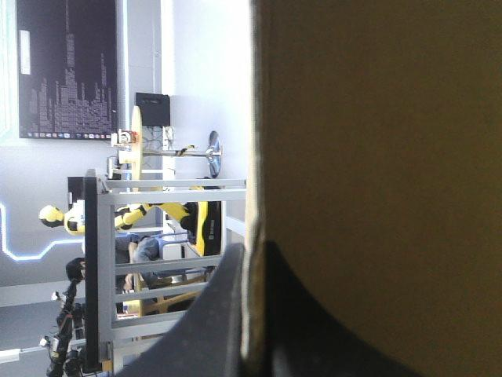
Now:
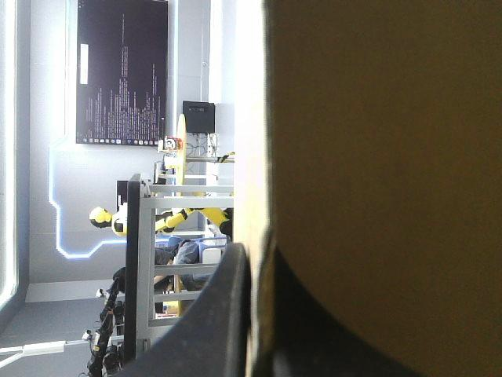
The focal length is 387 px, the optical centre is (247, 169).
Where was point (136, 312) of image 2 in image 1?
[98, 314]
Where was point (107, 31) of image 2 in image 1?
[49, 18]
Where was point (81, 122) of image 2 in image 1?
[24, 116]
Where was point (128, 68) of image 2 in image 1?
[74, 58]
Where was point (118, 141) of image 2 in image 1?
[67, 135]
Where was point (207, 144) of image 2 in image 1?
[163, 138]
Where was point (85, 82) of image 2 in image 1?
[28, 72]
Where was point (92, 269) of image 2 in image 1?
[43, 271]
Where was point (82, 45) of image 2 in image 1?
[23, 32]
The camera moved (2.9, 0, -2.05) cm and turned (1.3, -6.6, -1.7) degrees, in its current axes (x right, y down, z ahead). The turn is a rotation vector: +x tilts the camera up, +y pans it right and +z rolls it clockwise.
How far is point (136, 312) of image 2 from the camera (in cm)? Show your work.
Match in image 1: (98, 314)
Lens distortion: small
Corrected for the turn = (98, 314) rotated by (-1.3, 6.6, 1.7) degrees = (142, 315)
Shift in x = 142 - 136 = 6 px, too small to triangulate
Estimated depth ≈ 143.1 cm
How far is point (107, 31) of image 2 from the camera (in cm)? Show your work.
Match in image 1: (49, 18)
Lens distortion: small
Corrected for the turn = (49, 18) rotated by (-1.3, 6.6, 1.7) degrees = (108, 30)
Shift in x = 108 - 107 = 1 px, too small to triangulate
Estimated depth ≈ 372.7 cm
